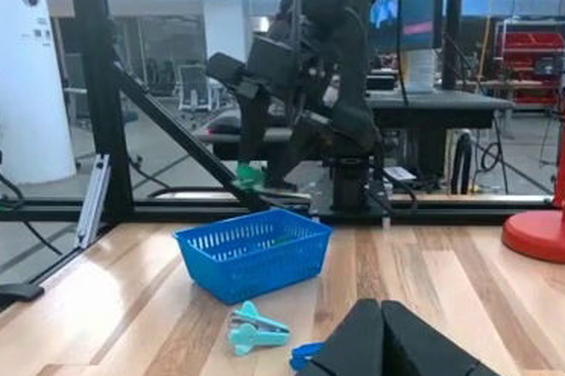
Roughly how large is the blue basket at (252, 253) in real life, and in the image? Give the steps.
True span ~ 15.7 cm
Edge pixels: (188, 272), (328, 237)
Span in pixels = sqrt((328 - 188)**2 + (272 - 237)**2) = 144 px
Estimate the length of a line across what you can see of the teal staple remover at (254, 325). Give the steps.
True span ~ 4.4 cm
Edge pixels: (228, 333), (275, 320)
Span in pixels = sqrt((275 - 228)**2 + (333 - 320)**2) = 49 px
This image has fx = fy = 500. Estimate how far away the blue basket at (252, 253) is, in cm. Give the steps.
Depth = focal length * true span / span in pixels = 500 * 15.7 / 144 = 54.5 cm
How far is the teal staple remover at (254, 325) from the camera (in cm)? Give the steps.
Depth = focal length * true span / span in pixels = 500 * 4.4 / 49 = 44.9 cm
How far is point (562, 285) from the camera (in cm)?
55.7
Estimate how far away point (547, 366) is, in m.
0.413
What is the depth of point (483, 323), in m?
0.480
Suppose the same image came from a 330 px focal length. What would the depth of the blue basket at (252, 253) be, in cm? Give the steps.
Depth = focal length * true span / span in pixels = 330 * 15.7 / 144 = 36.0 cm
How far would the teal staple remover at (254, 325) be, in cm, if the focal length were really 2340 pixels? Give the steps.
Depth = focal length * true span / span in pixels = 2340 * 4.4 / 49 = 210.1 cm
